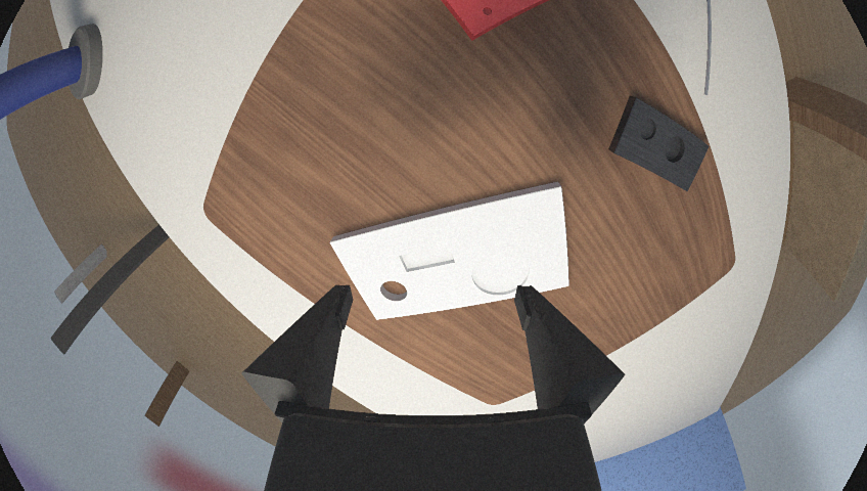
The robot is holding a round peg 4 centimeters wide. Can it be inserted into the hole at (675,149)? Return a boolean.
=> False
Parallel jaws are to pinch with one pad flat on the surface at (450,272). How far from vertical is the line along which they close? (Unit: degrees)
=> 0 deg
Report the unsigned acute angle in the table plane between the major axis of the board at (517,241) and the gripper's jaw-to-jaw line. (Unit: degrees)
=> 18 deg
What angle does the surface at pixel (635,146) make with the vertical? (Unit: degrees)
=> 90 deg
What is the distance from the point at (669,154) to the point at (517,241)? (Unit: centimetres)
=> 13 centimeters
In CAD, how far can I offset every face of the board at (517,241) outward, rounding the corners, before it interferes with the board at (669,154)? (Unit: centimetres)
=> 4 centimeters
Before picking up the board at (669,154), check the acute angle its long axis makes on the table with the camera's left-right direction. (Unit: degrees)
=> 13 deg
